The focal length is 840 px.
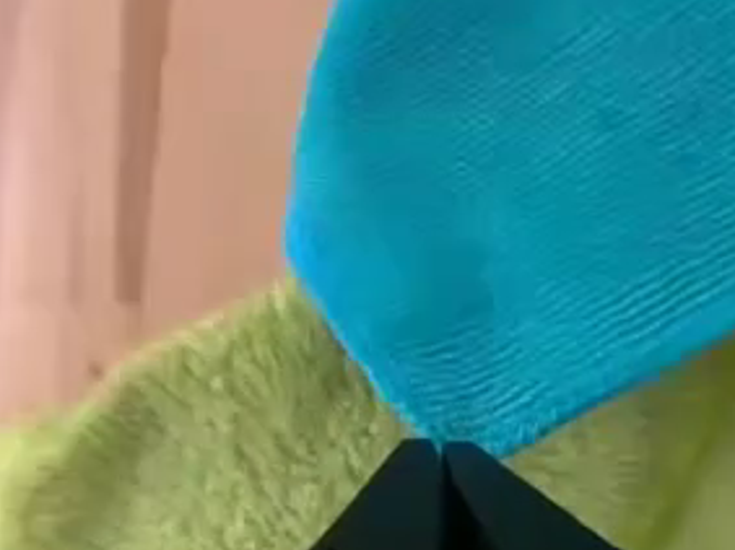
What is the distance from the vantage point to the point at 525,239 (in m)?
0.146

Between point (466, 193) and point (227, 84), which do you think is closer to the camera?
point (466, 193)

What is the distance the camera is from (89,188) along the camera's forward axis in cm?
19.6

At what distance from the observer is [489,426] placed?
12.9 cm

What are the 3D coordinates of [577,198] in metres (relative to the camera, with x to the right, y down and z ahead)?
(0.036, -0.013, 0.146)

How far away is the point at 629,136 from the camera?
14.7 centimetres

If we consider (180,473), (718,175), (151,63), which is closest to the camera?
(718,175)

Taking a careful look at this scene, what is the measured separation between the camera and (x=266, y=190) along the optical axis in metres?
0.182

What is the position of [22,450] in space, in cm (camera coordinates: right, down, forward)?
(-7.5, 3.8, 18.1)

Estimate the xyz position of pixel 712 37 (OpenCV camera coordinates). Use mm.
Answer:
(60, -41, 148)

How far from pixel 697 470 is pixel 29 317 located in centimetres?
14.7

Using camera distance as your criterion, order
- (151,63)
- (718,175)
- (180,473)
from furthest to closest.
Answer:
(151,63)
(180,473)
(718,175)

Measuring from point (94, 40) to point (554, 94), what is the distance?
0.113 meters

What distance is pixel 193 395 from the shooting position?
0.170m

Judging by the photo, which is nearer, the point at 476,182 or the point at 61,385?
the point at 476,182

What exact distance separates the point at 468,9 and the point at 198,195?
0.231 feet

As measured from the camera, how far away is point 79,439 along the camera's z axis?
0.174 meters

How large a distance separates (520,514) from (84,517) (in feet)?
0.396

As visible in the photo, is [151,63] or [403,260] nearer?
[403,260]

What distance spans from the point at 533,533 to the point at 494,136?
0.093 metres

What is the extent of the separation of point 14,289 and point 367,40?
10.2 centimetres

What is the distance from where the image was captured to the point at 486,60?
0.515 ft

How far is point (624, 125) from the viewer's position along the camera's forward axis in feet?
0.486
